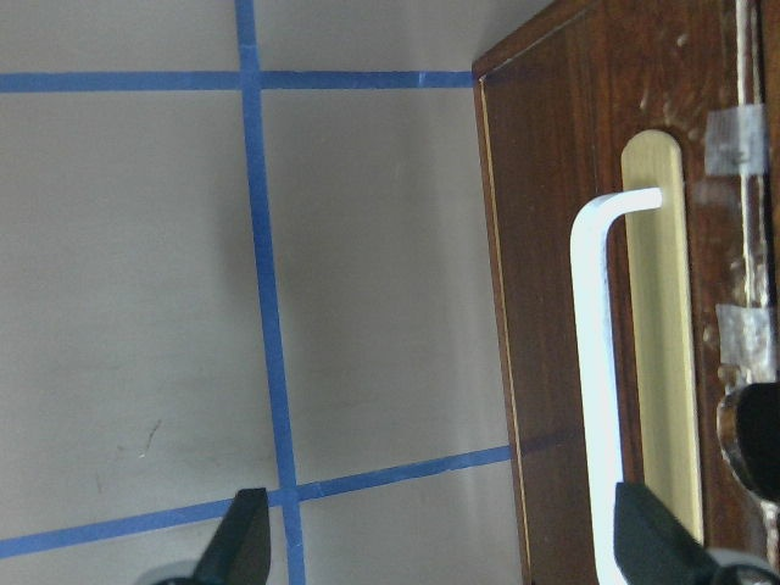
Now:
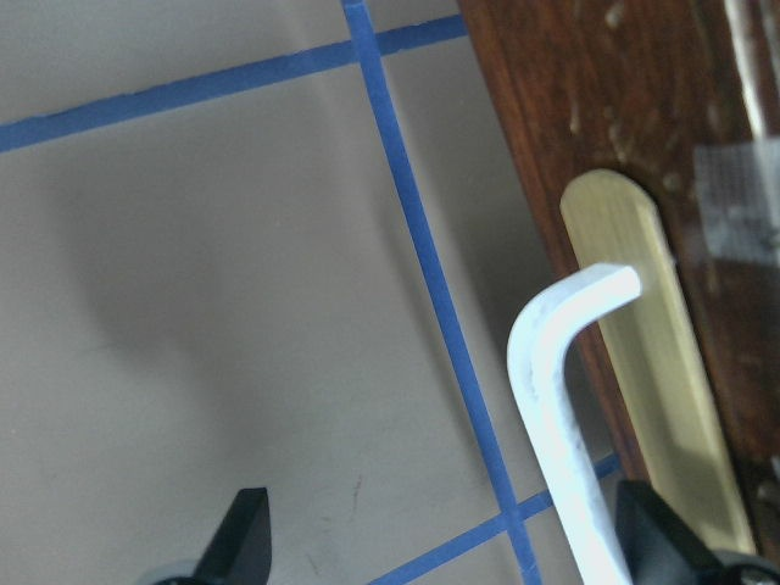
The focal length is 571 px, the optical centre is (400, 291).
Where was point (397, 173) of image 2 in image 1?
[253, 182]
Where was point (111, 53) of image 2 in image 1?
[39, 32]
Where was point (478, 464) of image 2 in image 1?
[268, 441]
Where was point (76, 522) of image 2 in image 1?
out of view
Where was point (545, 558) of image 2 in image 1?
[310, 541]
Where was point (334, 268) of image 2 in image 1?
[179, 243]
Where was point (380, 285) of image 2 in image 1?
[216, 267]
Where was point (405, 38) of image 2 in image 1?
[285, 79]
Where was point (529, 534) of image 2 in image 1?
[301, 514]
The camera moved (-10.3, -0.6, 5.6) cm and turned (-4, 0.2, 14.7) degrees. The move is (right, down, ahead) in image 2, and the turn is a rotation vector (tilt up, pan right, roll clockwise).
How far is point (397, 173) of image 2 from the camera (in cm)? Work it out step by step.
In image 1: (253, 182)
Lens distortion: small
With the camera's turn undone = (253, 182) rotated by (4, -0.2, -14.7) degrees = (221, 182)
Shift in x = 221 - 397 = -176 px
Pixels from centre = 221 - 400 = -179 px
Depth = (focal length * move right - pixels from centre * move ahead) / shift = (571 * (-10.3) - (-179) * 5.6) / (-176) = (-5881.3 - (-1002.4)) / (-176) = -4878.9 / (-176) = 27.7 cm
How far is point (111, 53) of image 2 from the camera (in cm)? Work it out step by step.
In image 1: (39, 32)
Lens distortion: small
With the camera's turn undone = (39, 32) rotated by (4, -0.2, -14.7) degrees = (-35, 87)
Shift in x = -35 - 111 = -146 px
Pixels from centre = -35 - 400 = -435 px
Depth = (focal length * move right - pixels from centre * move ahead) / shift = (571 * (-10.3) - (-435) * 5.6) / (-146) = (-5881.3 - (-2436)) / (-146) = -3445.3 / (-146) = 23.6 cm
